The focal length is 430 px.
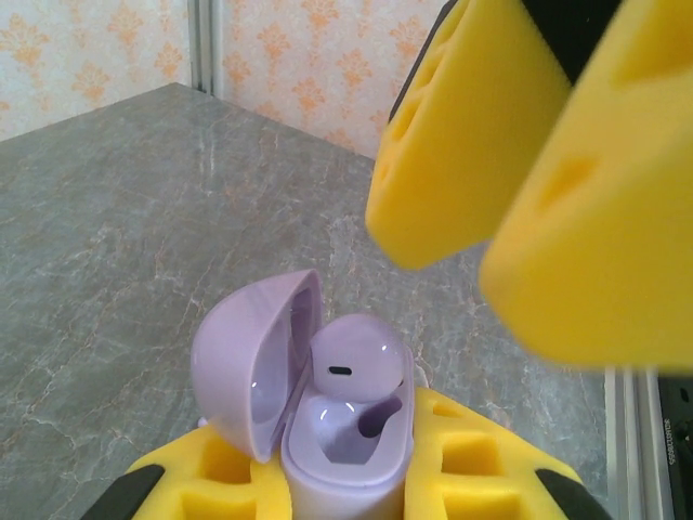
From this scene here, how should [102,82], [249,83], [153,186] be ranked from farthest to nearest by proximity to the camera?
[249,83]
[102,82]
[153,186]

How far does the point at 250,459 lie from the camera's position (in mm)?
63

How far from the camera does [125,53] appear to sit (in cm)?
60.5

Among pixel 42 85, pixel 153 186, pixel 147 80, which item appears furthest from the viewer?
pixel 147 80

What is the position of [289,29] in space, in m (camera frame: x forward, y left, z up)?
(0.645, 0.079, 0.352)

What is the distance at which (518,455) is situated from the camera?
64mm

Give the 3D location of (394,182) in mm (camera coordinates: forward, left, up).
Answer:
(88, -11, 16)

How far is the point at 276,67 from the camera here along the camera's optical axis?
0.688 m

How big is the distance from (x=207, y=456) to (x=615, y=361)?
5.7cm

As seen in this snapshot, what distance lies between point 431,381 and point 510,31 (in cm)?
31.7

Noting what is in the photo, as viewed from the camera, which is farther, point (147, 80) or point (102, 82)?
point (147, 80)

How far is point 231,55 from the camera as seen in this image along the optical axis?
0.715m

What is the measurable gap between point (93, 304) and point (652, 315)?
395 millimetres

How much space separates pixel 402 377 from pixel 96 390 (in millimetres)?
298

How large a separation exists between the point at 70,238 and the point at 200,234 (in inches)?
4.69

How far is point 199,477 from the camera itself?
0.199 ft

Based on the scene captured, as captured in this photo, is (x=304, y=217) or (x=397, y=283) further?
(x=304, y=217)

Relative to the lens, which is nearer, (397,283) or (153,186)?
(397,283)

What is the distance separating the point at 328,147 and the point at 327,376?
591mm

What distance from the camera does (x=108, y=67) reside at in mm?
592

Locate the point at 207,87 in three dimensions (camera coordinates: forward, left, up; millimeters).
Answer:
(740, 234, 303)

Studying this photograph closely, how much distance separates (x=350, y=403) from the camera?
0.238ft

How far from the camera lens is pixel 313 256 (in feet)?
1.470
